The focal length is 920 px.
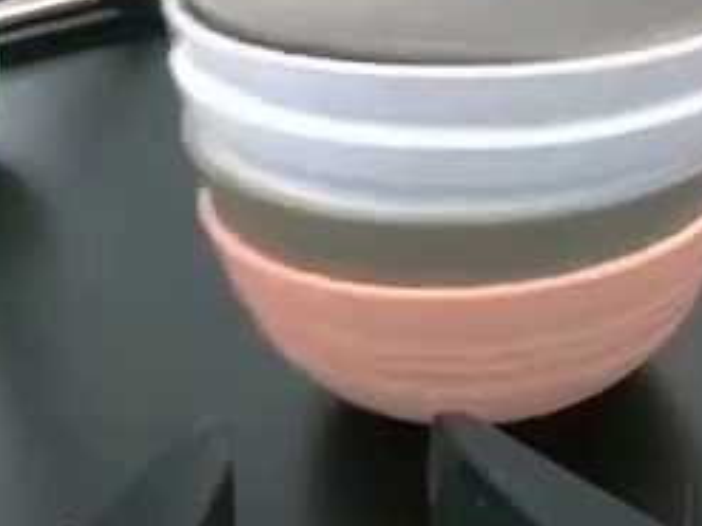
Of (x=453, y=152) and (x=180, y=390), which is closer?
(x=453, y=152)

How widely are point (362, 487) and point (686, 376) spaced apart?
0.103 meters

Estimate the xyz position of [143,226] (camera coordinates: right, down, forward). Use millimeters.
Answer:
(-100, -18, 436)

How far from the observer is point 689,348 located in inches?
11.85

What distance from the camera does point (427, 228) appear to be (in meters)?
0.191

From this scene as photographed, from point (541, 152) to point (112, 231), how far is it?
11.74 inches

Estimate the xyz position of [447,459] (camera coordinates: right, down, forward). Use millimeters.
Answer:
(10, 21, 99)

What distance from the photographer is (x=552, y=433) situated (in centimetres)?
28.0

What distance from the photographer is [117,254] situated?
0.420 metres

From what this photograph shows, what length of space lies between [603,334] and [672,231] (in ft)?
0.085

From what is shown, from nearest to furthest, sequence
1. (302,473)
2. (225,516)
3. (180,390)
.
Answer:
(225,516) < (302,473) < (180,390)

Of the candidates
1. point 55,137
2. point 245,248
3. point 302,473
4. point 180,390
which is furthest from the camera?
point 55,137

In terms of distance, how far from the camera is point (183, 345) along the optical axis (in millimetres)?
350

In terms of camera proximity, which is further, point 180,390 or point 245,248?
point 180,390

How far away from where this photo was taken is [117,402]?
32.8 cm

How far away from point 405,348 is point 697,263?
0.070m

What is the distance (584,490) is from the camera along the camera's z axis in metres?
0.086

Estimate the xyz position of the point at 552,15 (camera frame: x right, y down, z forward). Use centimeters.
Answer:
(3.6, -4.5, 17.5)

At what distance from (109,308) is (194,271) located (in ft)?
0.130

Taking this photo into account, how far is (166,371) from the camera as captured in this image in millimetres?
338

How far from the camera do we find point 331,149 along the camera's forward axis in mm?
186

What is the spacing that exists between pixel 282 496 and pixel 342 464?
0.83 inches

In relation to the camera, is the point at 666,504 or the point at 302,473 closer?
the point at 666,504
